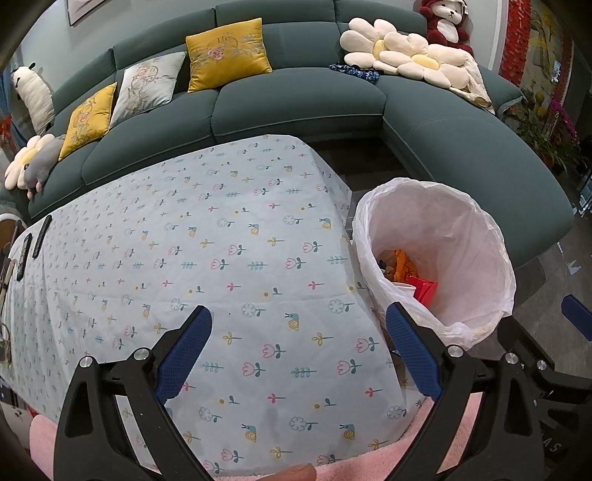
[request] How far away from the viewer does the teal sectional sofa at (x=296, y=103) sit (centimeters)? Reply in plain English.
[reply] The teal sectional sofa at (x=296, y=103) lies at roughly 73.2 centimeters from the camera.
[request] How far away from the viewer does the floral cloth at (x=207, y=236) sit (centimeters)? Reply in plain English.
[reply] The floral cloth at (x=207, y=236) lies at roughly 30.8 centimeters from the camera.
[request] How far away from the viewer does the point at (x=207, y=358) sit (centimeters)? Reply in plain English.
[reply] The point at (x=207, y=358) lies at roughly 21.3 centimeters from the camera.
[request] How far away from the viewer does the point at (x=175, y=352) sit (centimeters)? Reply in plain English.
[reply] The point at (x=175, y=352) lies at roughly 6.8 centimeters from the camera.
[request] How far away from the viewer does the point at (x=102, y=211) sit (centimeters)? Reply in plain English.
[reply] The point at (x=102, y=211) lies at roughly 37.0 centimeters from the camera.
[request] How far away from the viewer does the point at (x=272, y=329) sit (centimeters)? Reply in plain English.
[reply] The point at (x=272, y=329) lies at roughly 23.1 centimeters from the camera.
